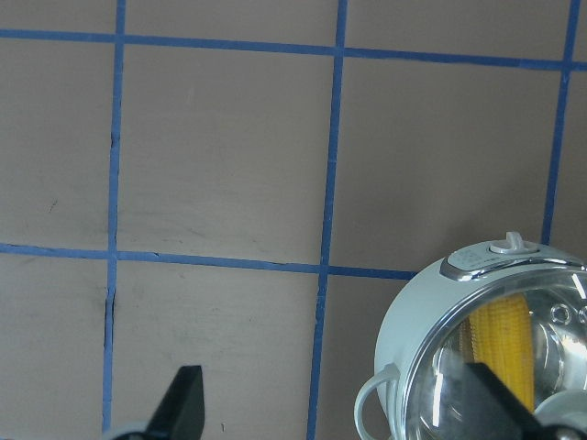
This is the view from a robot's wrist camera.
(1) Between the point at (426, 303) and the point at (412, 130), what's closest to the camera?
Solution: point at (426, 303)
(2) How far from the camera would you say the point at (5, 288) is? (in centimetres) A rough figure will do. Digits only.
Solution: 48
(3) Can you measure the point at (496, 206) to the point at (166, 329)? (in centimetres) A rough figure will do. Digits only.
Solution: 39
(4) Can you tell if the point at (313, 387) is more than 110 cm away from the camera? Yes or no?
Solution: no
(5) distance from camera to the point at (166, 329)? (in centimetres) A rough figure will do. Digits only.
Solution: 48
(6) distance camera the point at (496, 206)
(in centimetres) A rough figure will do. Digits only.
Solution: 46
